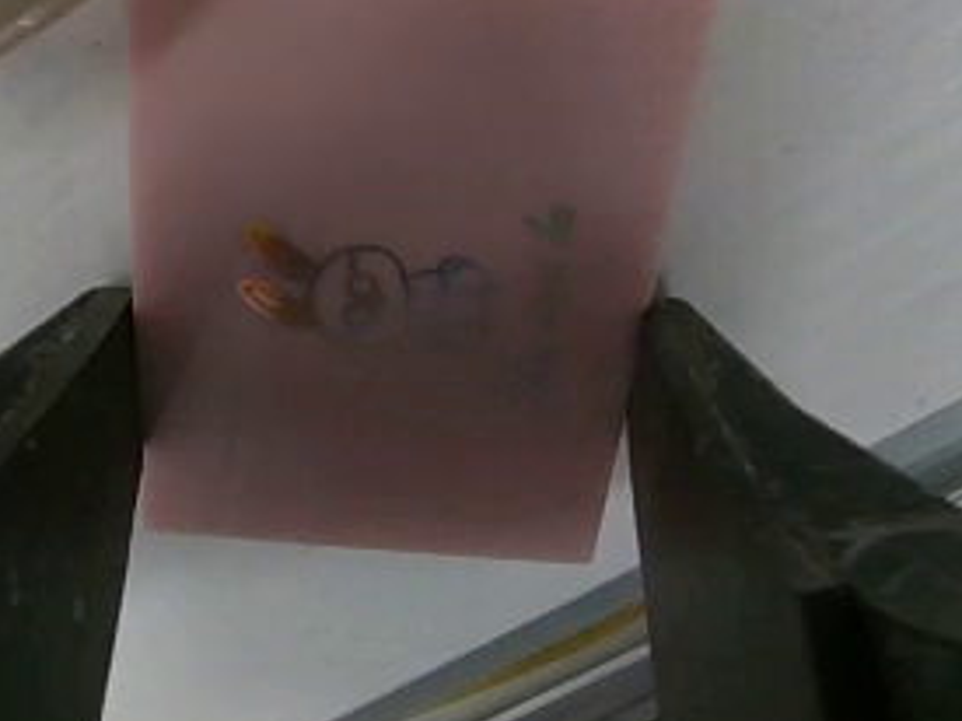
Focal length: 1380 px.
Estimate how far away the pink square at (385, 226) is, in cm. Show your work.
Physical span ≈ 5.0 cm
Edge pixels: (133, 205), (656, 250)
Apparent span = √((656 − 133)² + (250 − 205)²) = 525 px
Distance = focal length × physical span ÷ apparent span = 1380 × 5.0 ÷ 525 = 13.1 cm
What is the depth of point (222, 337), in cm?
13.9
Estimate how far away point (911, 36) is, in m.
0.13
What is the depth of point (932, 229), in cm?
14.3
